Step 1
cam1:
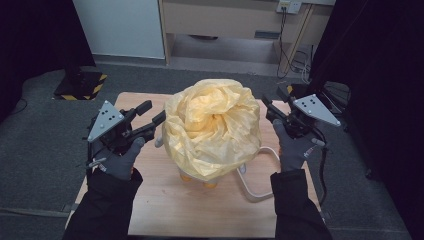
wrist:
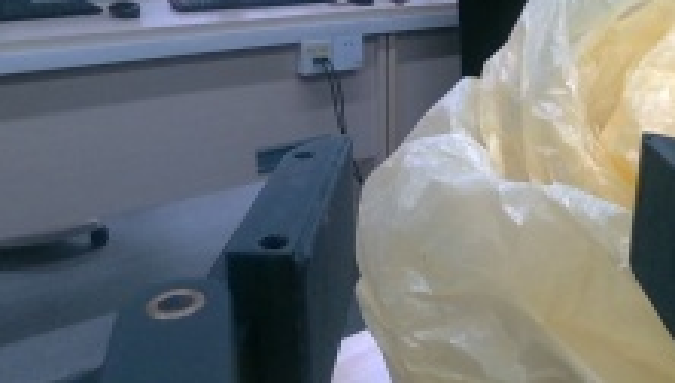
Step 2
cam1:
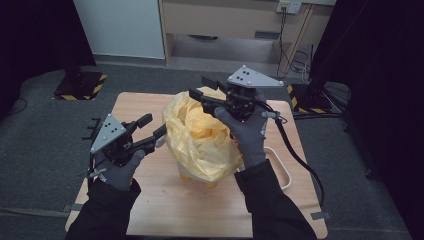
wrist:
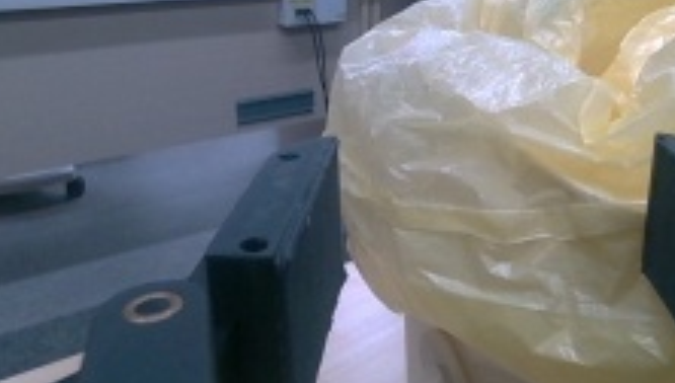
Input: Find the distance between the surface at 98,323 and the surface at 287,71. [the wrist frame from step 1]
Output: Approx. 2.5 feet
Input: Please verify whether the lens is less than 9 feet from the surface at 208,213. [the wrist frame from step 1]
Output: Yes
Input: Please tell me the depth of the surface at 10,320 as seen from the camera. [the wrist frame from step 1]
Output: Approx. 5.8 feet
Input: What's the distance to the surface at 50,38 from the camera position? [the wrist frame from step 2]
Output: Approx. 4.6 feet
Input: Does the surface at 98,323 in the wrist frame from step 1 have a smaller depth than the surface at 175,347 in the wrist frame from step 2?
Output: No
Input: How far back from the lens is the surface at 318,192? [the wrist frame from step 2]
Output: Approx. 0.3 feet
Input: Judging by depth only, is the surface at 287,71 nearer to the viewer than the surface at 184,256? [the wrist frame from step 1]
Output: Yes
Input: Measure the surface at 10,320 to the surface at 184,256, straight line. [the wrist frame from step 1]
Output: Approx. 1.5 feet
